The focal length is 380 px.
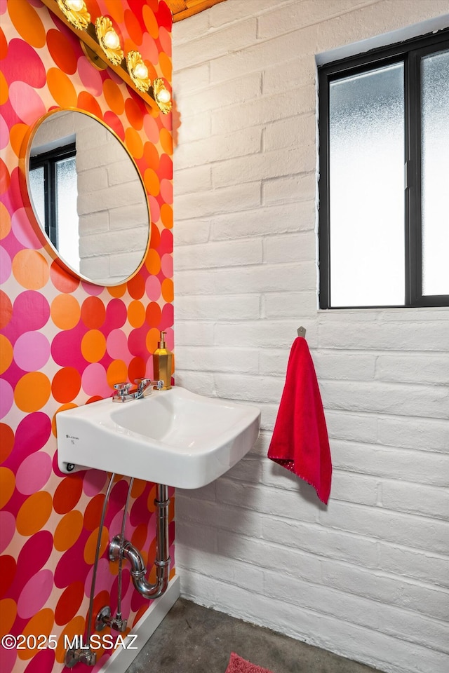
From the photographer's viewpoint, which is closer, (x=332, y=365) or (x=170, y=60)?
(x=332, y=365)

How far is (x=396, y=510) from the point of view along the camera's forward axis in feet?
3.96

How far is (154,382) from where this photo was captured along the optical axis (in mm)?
1246

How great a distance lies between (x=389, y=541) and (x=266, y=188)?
4.12 ft

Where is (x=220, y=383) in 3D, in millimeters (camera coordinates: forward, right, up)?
(1465, -15, -180)

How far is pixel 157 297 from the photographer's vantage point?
1449 millimetres

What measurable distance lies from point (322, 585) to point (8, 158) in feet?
5.22

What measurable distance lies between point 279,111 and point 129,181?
580 millimetres

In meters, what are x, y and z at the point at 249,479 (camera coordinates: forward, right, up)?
(1.43, 0.09, -0.54)

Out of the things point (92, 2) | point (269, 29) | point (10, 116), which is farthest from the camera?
point (269, 29)

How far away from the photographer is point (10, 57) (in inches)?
34.6

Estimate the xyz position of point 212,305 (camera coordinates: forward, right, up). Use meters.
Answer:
(1.47, -0.04, 0.12)

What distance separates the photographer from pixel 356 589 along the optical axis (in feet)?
4.15

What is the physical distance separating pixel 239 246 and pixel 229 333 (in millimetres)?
327

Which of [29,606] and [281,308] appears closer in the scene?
[29,606]

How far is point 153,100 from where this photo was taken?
1345 millimetres

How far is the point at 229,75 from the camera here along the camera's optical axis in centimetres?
141

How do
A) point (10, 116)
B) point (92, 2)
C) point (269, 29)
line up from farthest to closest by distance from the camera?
point (269, 29), point (92, 2), point (10, 116)

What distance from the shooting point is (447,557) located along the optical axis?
1.15 metres

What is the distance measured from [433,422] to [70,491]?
109cm

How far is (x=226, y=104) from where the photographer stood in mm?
1413

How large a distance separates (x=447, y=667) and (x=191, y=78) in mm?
2203

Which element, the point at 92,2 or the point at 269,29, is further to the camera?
the point at 269,29
